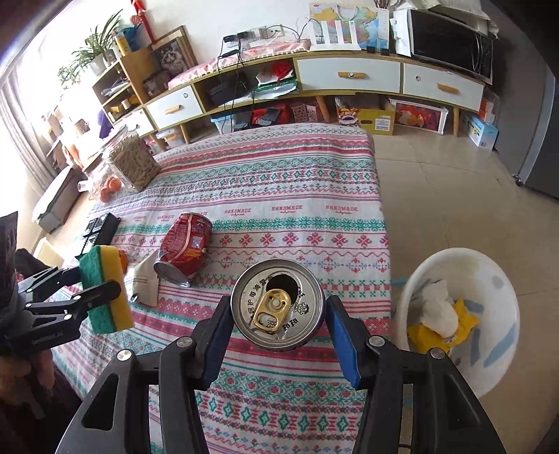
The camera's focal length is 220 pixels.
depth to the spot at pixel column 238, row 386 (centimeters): 16.9
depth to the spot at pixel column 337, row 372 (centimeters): 16.6
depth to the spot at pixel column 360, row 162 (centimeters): 31.0
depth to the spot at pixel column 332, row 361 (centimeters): 17.2
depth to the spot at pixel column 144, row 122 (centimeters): 100.8
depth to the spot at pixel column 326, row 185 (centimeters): 28.5
